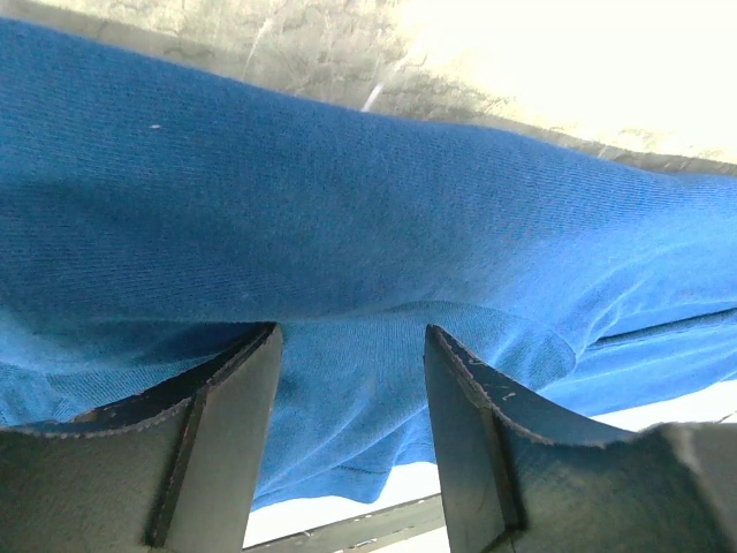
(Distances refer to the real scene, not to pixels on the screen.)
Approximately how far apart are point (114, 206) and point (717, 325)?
13.10 inches

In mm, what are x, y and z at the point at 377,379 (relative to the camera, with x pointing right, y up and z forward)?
(4, -38, 171)

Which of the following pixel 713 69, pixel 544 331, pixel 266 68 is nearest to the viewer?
pixel 266 68

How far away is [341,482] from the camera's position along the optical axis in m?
0.23

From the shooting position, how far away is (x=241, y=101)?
7.7 cm

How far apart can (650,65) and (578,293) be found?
0.07 meters

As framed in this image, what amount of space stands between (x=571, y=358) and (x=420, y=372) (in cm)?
6.7

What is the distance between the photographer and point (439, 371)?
0.12 m

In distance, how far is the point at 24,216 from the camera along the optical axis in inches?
2.92

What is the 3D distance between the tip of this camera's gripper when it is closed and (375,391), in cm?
3.8

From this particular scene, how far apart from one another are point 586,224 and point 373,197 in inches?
2.68

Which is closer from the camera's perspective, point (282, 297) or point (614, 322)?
point (282, 297)

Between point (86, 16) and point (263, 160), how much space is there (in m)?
0.04

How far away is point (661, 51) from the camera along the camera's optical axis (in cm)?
12.1

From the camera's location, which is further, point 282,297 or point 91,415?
point 282,297

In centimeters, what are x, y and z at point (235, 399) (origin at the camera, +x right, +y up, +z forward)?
(-3.1, -2.8, 10.5)

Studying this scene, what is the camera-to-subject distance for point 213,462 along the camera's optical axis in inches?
3.60

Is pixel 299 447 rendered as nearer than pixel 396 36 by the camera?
No

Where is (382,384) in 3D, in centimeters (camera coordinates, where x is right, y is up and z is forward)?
(0.6, -4.0, 17.4)

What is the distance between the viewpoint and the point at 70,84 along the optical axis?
0.216 ft

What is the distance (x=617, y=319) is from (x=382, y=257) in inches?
6.19

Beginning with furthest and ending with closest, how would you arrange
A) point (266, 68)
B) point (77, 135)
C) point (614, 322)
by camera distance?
point (614, 322), point (266, 68), point (77, 135)

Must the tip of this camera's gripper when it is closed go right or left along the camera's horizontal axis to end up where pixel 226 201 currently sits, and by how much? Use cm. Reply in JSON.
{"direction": "left", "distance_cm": 2.0}

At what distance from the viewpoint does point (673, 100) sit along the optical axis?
0.14 meters

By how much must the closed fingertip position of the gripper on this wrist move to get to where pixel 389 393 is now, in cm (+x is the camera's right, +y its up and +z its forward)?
(1.5, -2.8, 3.0)

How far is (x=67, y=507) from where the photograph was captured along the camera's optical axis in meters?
0.05

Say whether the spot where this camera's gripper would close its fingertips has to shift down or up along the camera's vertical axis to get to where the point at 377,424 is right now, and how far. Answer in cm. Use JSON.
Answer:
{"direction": "down", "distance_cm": 4.3}
